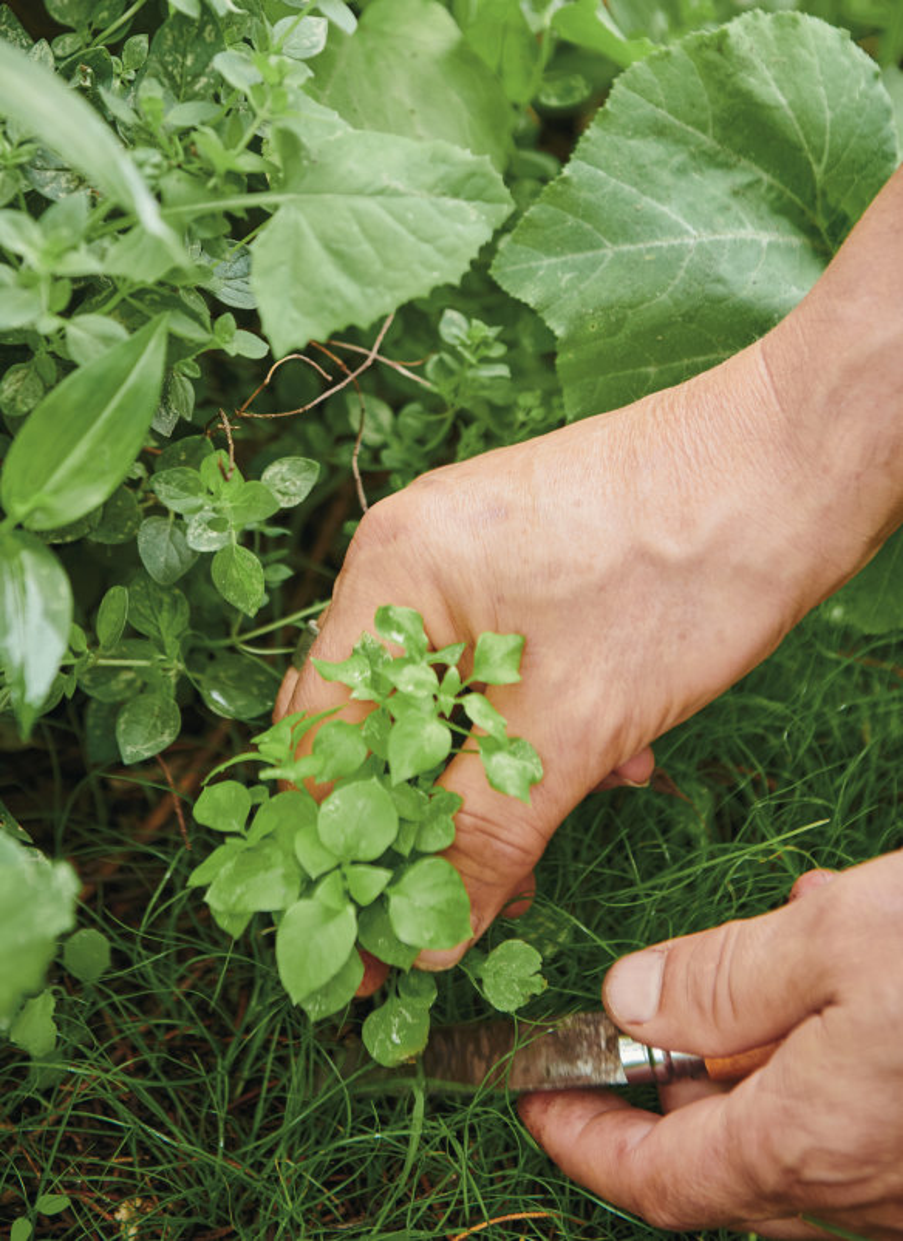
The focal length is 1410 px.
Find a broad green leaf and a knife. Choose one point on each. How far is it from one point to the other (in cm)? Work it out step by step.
Broad green leaf: at (384, 223), depth ≈ 25.9 cm
Knife: at (551, 1057), depth ≈ 30.9 cm
Gap in the image plane ≈ 17.2 cm
Depth gap = 30.9 − 25.9 = 5.0 cm
Total distance = √(gap in the image plane² + depth gap²) = √(17.2² + 5.0²) = 17.9 cm
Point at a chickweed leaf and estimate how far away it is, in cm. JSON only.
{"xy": [303, 940], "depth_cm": 24.8}
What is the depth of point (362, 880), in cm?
25.4
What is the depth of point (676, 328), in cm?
34.7
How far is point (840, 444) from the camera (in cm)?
29.9
